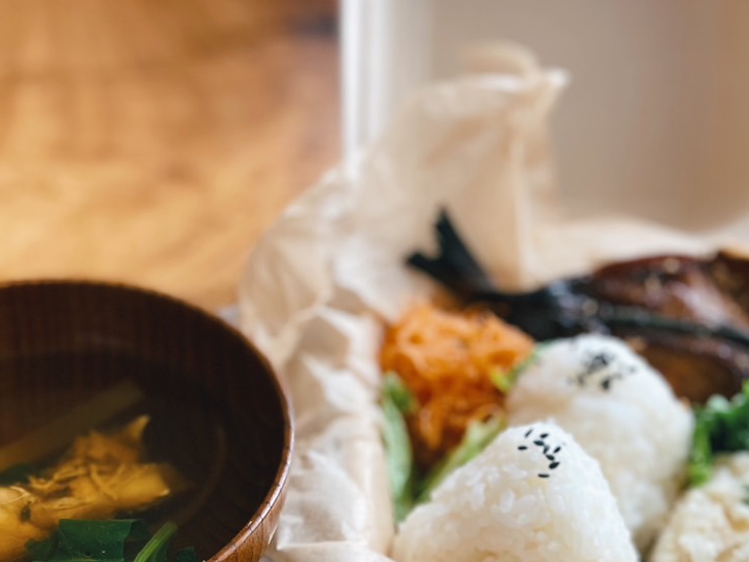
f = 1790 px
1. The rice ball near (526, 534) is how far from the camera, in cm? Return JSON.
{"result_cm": 42.7}
